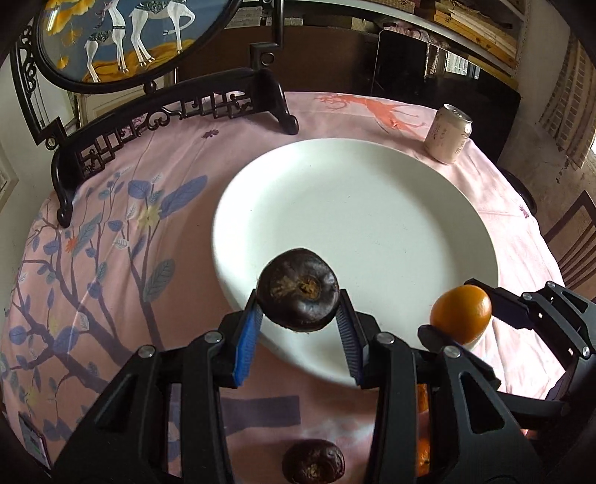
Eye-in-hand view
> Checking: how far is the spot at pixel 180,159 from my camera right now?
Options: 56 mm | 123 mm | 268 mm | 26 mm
268 mm
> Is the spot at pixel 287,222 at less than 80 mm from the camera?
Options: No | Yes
No
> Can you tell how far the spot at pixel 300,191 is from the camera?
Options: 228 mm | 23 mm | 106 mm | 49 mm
228 mm
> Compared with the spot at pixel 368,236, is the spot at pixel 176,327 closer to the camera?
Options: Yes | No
Yes
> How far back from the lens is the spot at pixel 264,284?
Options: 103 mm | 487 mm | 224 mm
103 mm
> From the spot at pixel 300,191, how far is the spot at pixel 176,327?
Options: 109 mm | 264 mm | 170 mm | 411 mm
170 mm
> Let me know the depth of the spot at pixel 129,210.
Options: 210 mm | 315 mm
210 mm
